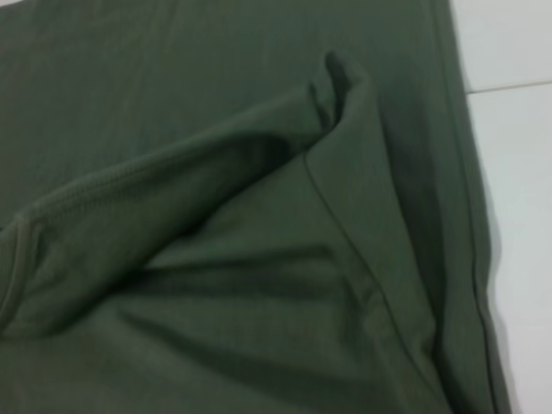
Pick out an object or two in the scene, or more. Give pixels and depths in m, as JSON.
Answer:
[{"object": "shirt", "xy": [211, 113], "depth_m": 0.350}]

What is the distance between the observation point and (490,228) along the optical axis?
0.829 feet

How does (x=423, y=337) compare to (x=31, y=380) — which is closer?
(x=423, y=337)

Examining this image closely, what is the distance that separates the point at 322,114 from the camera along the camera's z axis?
1.038 ft

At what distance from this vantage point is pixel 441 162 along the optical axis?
10.95 inches

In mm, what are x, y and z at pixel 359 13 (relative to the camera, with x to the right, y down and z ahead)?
(50, -118, 360)

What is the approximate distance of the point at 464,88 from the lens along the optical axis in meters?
0.301

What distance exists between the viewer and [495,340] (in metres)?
0.227

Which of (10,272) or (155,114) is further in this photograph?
(155,114)

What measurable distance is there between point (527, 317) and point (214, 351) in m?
0.128

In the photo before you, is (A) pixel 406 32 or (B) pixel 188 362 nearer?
(B) pixel 188 362

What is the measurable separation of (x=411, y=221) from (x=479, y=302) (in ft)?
0.155

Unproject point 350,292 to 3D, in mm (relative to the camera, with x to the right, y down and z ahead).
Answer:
(32, 37, 254)

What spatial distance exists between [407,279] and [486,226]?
0.042 m

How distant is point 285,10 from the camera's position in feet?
1.265

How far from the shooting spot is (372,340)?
0.239m

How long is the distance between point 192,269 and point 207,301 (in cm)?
2.0

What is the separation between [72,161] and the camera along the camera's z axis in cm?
36.8
